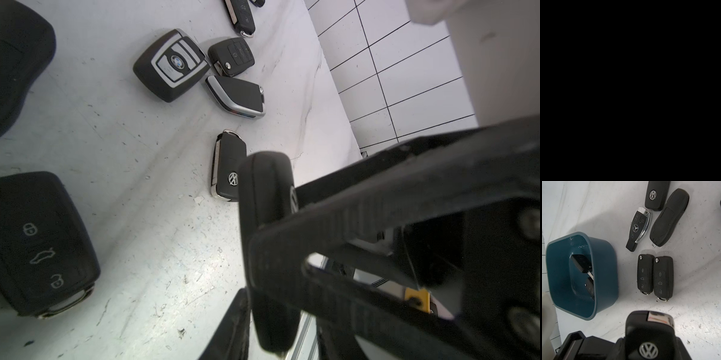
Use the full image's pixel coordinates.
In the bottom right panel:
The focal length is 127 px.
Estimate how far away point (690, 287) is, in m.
0.193
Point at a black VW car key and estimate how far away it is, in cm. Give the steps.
Location: (649, 347)
Edge pixels: (625, 348), (674, 348)
Apparent size = 674 − 625 = 49 px
Actual size ≈ 3.2 cm
Distance = focal length × actual size / apparent size = 127 × 3.2 / 49 = 8.3 cm
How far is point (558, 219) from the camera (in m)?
0.453
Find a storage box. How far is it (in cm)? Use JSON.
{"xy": [608, 269], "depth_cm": 25.7}
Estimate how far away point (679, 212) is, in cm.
17.5
